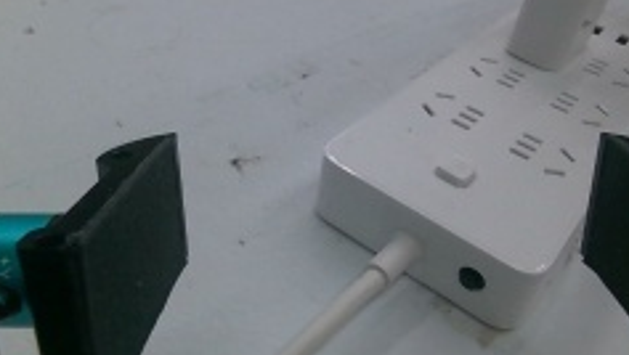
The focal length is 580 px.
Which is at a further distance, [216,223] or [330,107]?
[330,107]

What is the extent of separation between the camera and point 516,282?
0.571 feet

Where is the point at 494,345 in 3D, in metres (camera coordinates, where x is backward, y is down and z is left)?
(-0.185, 0.054, -0.058)

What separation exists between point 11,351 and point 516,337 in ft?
0.511

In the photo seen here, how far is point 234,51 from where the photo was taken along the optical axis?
0.309 meters

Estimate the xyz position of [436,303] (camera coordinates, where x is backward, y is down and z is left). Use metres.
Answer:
(-0.196, 0.043, -0.042)

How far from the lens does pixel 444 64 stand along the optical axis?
0.844ft

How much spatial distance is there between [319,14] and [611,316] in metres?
0.235

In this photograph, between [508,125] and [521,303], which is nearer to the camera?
[521,303]

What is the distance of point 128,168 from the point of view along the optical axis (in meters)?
0.085

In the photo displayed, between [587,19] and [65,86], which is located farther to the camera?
[65,86]

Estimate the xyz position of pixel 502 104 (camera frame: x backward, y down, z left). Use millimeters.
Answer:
(-237, -30, -79)

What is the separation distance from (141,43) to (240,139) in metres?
0.098

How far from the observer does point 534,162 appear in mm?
209

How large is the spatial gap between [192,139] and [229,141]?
0.053 feet

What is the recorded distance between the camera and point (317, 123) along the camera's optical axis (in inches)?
10.52

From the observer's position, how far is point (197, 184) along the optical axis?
0.231m

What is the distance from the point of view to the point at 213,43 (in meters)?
0.313

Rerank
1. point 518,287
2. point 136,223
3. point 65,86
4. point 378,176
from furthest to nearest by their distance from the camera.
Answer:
point 65,86 > point 378,176 > point 518,287 > point 136,223

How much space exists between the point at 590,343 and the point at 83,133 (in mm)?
213

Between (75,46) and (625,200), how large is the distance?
0.281 metres

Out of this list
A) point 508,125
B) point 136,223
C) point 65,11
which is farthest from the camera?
point 65,11

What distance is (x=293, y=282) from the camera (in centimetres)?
19.9
